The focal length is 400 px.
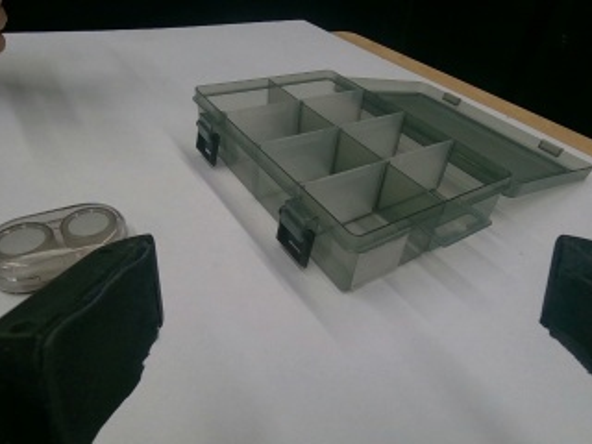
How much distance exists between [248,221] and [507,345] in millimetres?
160

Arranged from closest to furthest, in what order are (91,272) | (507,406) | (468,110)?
(91,272), (507,406), (468,110)

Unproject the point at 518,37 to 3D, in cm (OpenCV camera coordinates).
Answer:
(70.6, -58.3, 122.7)

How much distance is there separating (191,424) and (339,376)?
0.06 m

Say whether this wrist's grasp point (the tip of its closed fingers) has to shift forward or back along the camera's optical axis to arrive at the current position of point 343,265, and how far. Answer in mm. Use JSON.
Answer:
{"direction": "forward", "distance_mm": 91}

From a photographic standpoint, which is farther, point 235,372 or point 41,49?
point 41,49

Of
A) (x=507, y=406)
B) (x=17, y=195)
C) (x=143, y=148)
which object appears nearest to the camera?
(x=507, y=406)

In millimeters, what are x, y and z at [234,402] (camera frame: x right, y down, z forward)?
(-25, 73, 163)

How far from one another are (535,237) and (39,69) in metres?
0.47

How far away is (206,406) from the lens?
161 millimetres

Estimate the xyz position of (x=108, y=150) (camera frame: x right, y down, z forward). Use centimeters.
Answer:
(-13.8, -5.3, 30.4)

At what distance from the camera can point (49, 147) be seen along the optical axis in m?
0.30

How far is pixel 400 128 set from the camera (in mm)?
304

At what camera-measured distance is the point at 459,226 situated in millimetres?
208

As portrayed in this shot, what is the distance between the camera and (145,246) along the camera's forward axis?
0.08 m

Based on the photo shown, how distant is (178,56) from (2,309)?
36.9cm

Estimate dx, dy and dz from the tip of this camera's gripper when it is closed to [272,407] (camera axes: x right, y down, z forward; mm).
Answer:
(-24, 67, 51)

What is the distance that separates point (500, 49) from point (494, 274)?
1.33 meters

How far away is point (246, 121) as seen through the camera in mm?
286

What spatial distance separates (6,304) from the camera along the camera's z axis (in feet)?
0.63

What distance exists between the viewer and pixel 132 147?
0.31 meters

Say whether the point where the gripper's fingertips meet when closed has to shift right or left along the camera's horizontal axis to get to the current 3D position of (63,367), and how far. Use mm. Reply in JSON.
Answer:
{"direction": "left", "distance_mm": 48}

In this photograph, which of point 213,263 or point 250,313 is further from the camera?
point 213,263

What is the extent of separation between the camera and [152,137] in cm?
32.4

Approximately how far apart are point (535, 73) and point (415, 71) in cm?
92.5

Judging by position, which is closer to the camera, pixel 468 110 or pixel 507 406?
pixel 507 406

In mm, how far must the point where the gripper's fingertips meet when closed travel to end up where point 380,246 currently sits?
87
